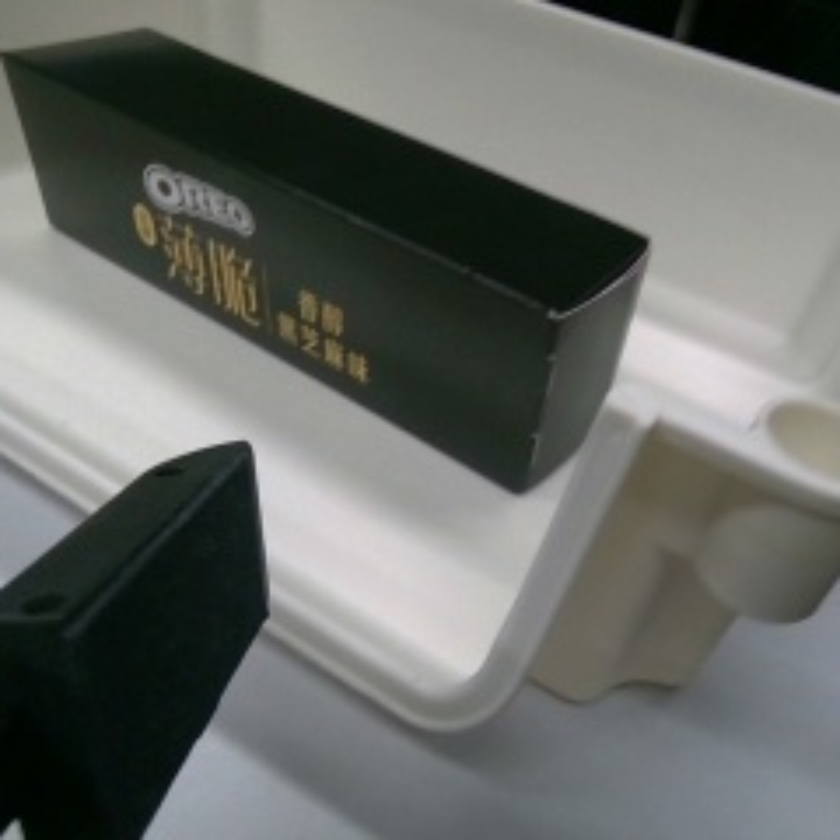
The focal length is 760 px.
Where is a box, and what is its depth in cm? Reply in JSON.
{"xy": [309, 264], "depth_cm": 18.6}
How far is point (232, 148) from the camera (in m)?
0.19
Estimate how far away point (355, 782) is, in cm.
13.2
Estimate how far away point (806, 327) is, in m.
0.26
